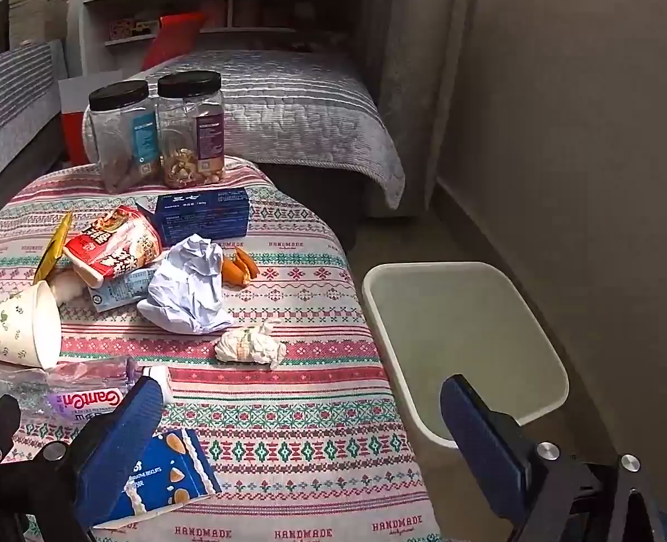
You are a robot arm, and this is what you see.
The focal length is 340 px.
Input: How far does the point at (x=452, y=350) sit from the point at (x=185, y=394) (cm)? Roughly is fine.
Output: 41
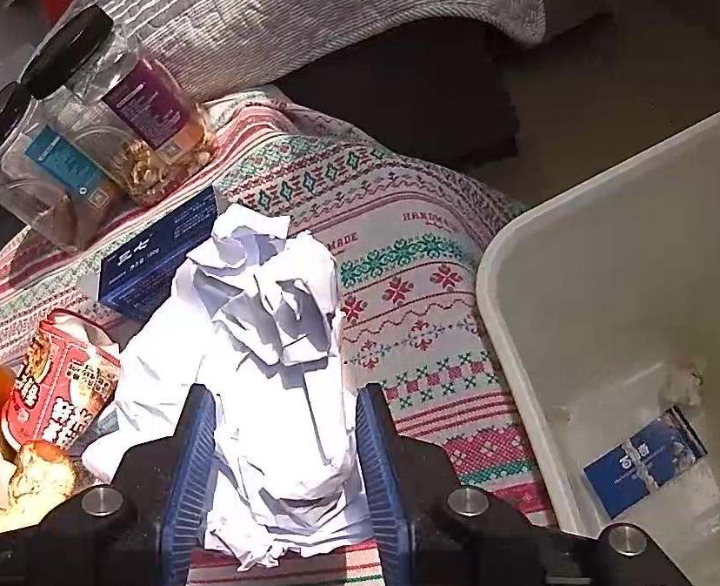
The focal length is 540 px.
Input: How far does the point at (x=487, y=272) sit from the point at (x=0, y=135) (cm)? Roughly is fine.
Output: 40
